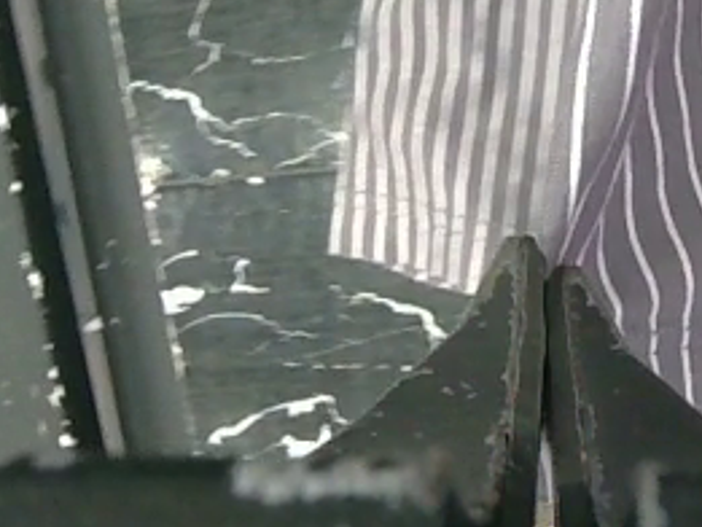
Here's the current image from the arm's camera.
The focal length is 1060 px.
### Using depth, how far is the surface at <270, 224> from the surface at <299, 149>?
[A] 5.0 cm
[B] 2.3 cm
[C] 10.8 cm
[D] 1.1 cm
[B]

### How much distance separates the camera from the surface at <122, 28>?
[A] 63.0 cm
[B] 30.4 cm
[B]

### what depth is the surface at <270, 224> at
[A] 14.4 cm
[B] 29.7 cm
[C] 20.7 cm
[B]

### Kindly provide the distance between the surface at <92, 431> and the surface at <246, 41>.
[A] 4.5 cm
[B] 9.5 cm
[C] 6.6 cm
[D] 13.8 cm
[D]

